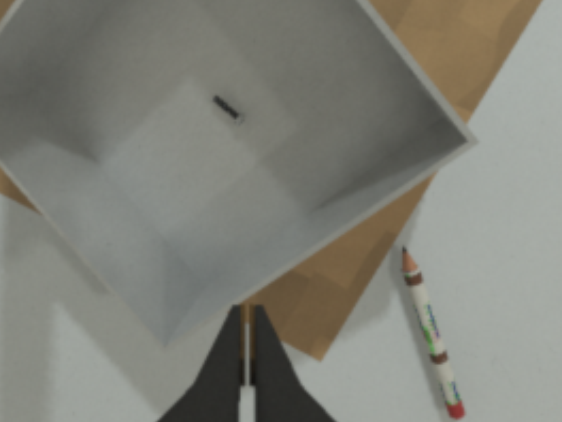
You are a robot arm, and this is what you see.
To line the gripper up with the pen, it needs to move 12.0 cm right.
To line the gripper up with the bolt, it needs to move 1.1 cm left.
To line the gripper up with the bin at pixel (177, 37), it needs to move 4.5 cm left.
To line the gripper up with the spot at pixel (520, 350), it needs to move 17.7 cm right.
To line the gripper up with the spot at pixel (9, 39), it needs to move 13.0 cm left.
